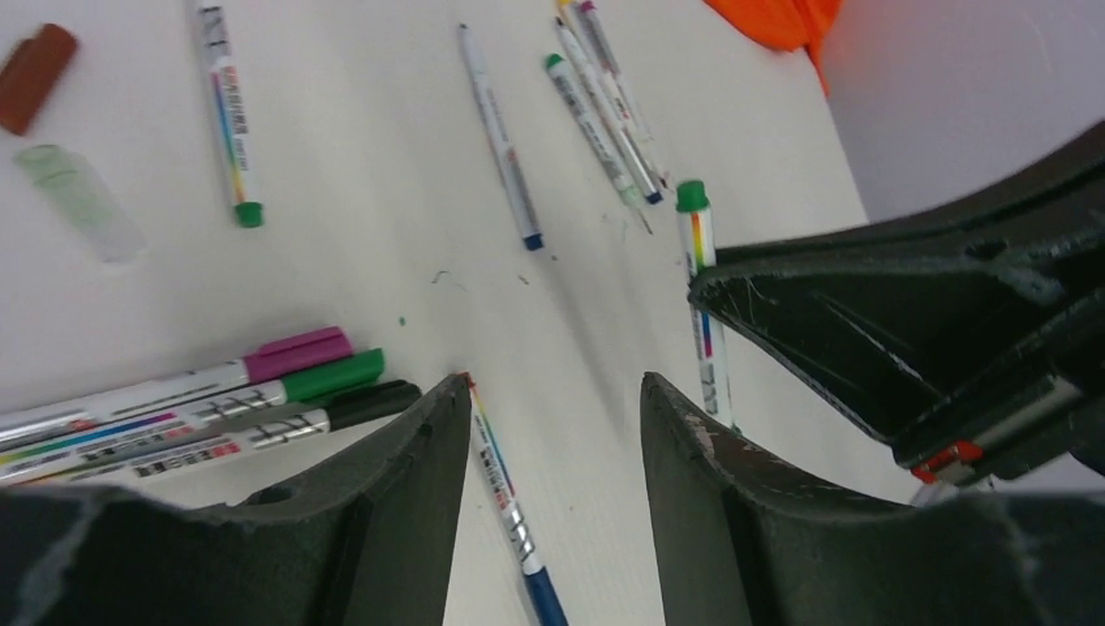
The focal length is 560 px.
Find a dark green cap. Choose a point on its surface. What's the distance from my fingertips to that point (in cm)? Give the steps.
Where the fingertips would meet: at (554, 385), depth ≈ 14.9 cm
Dark green cap: at (347, 372), depth ≈ 22.9 cm
Ahead = object depth - fingertip depth = 22.9 - 14.9 = 8.0 cm
Right of the fingertips ≈ -8.5 cm
Down from the fingertips ≈ 0.5 cm
Distance = sqrt(ahead^2 + right^2 + down^2) = sqrt(8.0^2 + (-8.5)^2 + 0.5^2) = 11.7 cm
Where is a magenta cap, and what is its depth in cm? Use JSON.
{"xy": [319, 346], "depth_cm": 22.5}
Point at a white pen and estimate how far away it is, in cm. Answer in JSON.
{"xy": [504, 155], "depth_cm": 30.9}
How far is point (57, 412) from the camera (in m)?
0.175
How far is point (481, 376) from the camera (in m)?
0.277
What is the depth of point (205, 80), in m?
0.228
